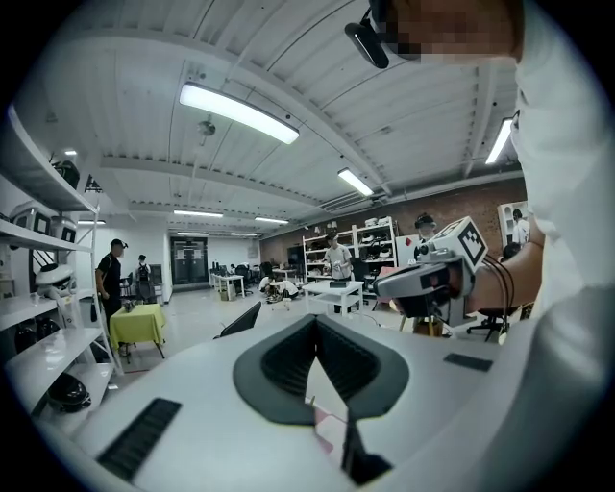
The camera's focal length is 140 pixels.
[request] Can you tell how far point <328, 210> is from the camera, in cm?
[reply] 428.9
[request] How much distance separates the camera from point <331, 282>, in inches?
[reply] 80.9
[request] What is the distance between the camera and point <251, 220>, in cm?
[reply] 477.9
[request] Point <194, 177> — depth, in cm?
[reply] 191.8
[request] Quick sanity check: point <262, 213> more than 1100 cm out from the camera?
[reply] no
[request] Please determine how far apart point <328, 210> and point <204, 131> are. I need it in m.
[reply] 3.651
